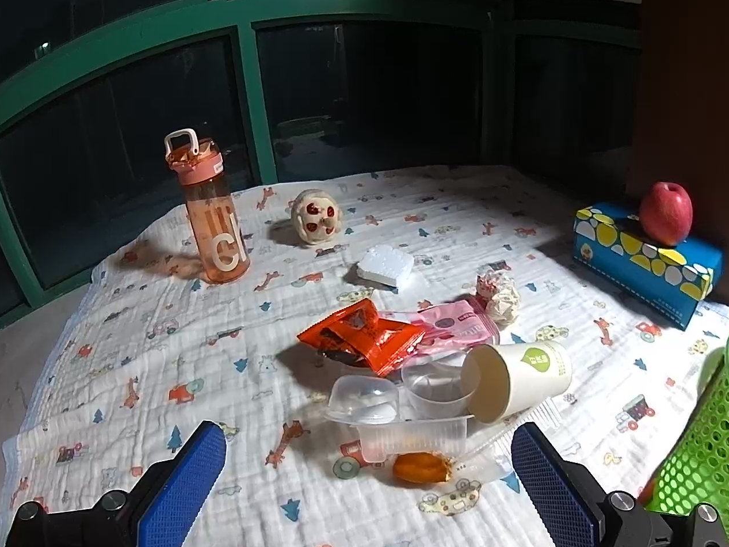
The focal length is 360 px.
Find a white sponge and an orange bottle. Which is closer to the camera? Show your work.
White sponge: at (386, 265), depth: about 45.3 cm
Orange bottle: at (198, 162), depth: about 38.4 cm
Compare the depths: 38.4 < 45.3
Answer: orange bottle
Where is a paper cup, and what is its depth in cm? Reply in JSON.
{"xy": [511, 378], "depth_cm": 24.1}
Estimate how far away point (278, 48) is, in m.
0.517
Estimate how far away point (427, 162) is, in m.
0.813
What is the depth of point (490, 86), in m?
0.733
